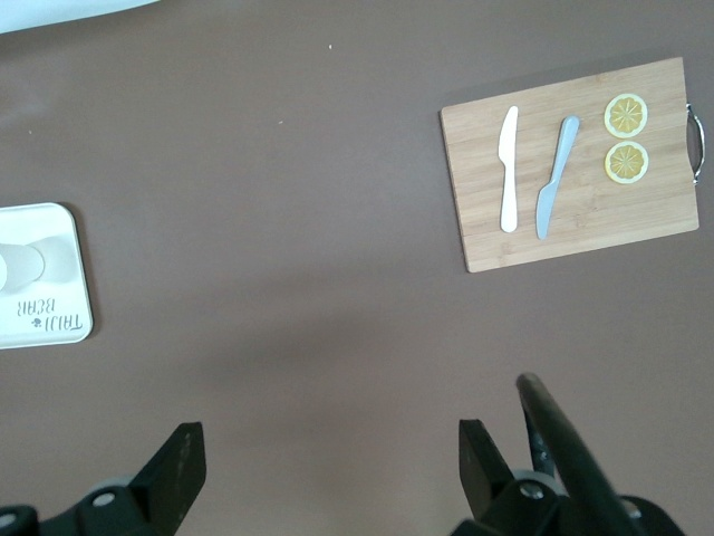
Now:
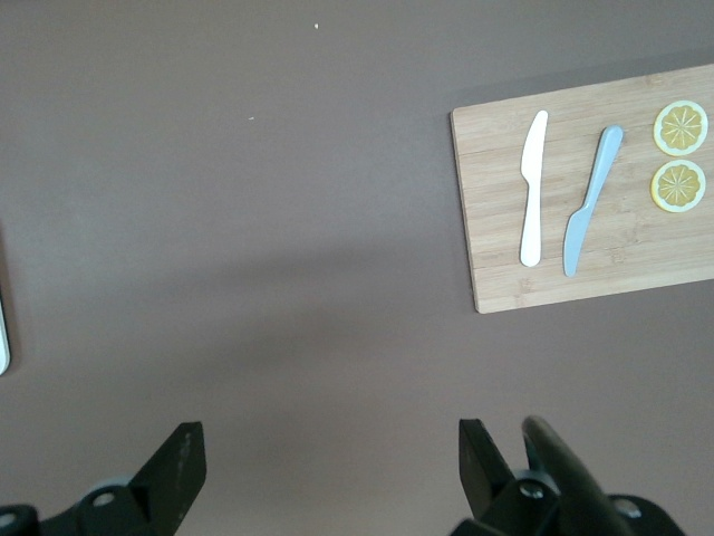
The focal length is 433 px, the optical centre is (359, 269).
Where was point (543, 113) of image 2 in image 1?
[514, 108]
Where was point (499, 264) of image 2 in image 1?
[484, 231]
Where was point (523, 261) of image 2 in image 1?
[503, 228]
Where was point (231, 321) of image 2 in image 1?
[269, 286]
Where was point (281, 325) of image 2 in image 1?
[310, 288]
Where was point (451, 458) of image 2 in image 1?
[452, 394]
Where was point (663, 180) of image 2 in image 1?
[613, 158]
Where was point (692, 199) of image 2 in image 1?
[638, 172]
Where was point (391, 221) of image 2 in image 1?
[395, 200]
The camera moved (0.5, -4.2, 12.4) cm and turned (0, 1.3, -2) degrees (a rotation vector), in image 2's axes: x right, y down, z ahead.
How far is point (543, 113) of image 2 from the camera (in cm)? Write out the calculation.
In image 1: (514, 108)
Lens distortion: small
Without the rotation = (514, 108) rotated by (0, -1.3, 2) degrees = (508, 115)
Shift in x = 508 - 543 = -35 px
Pixels from centre = 508 - 359 = 149 px
Depth = (focal length * move right - pixels from centre * move ahead) / shift = (433 * 0.5 - 149 * 12.4) / (-35) = (216.5 - 1847.6) / (-35) = -1631.1 / (-35) = 46.6 cm
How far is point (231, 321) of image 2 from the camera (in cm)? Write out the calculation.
In image 1: (269, 286)
Lens distortion: small
Without the rotation = (269, 286) rotated by (0, -1.3, 2) degrees = (258, 283)
Shift in y = 283 - 321 = -38 px
Pixels from centre = 283 - 269 = 14 px
Depth = (focal length * move down - pixels from centre * move ahead) / shift = (433 * (-4.2) - 14 * 12.4) / (-38) = (-1818.6 - 173.6) / (-38) = -1992.2 / (-38) = 52.4 cm
